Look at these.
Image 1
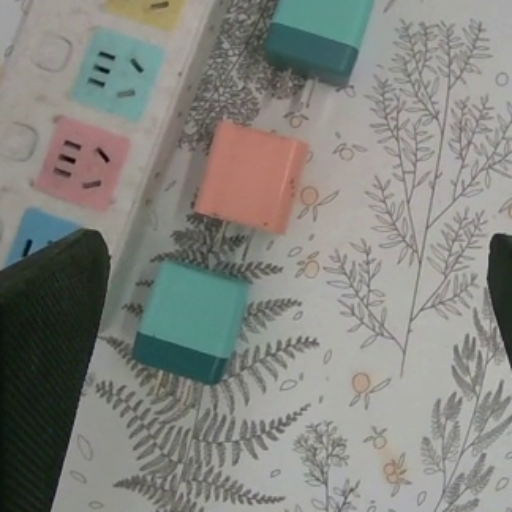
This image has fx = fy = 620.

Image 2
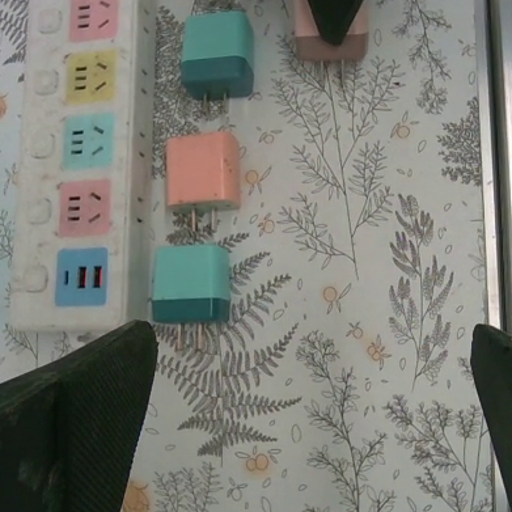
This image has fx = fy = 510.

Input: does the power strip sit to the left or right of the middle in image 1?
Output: Left.
